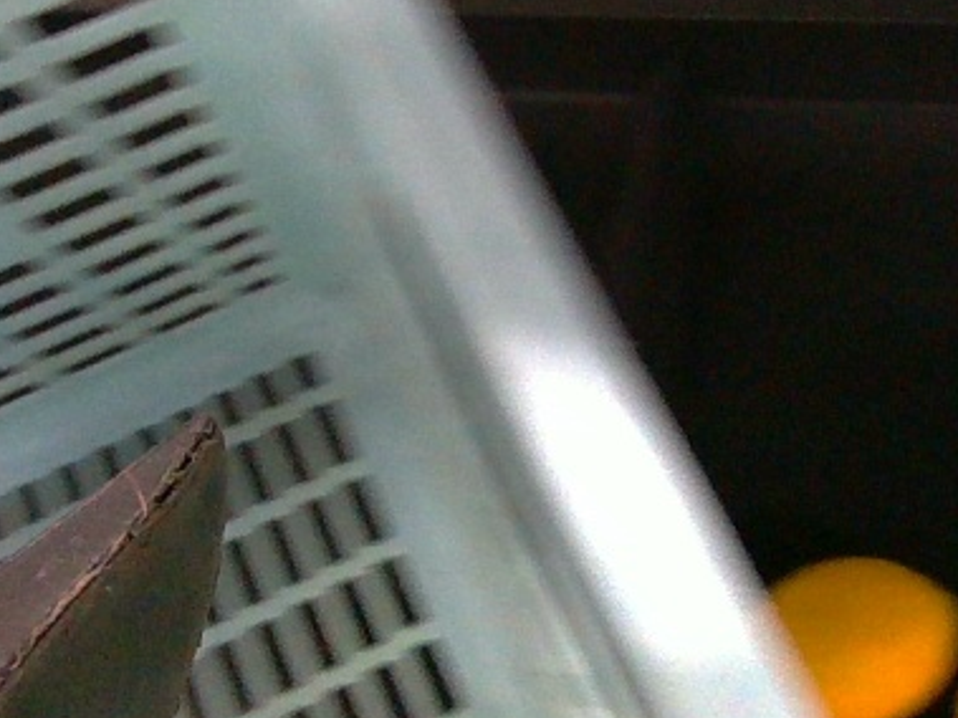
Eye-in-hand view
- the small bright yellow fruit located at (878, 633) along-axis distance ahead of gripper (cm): 19.6
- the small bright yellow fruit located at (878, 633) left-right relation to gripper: right
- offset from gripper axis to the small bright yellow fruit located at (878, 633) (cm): 12.2 to the right, 27.4 down
